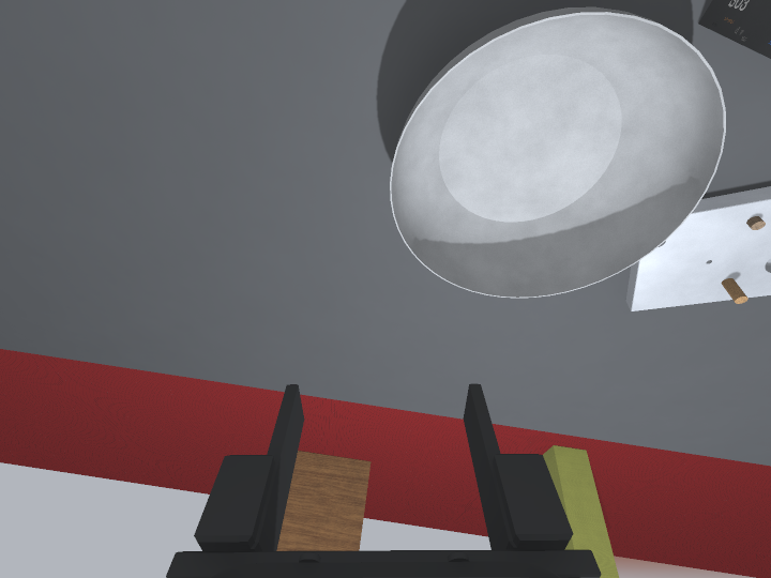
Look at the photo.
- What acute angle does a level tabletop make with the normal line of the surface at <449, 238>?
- 34°.
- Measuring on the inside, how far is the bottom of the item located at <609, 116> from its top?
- 0.06 m.
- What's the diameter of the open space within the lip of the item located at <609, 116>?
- 0.19 m.
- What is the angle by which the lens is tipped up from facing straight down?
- 46°.
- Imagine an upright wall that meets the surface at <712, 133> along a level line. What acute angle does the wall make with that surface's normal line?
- 86°.
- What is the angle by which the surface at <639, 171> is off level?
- 48°.
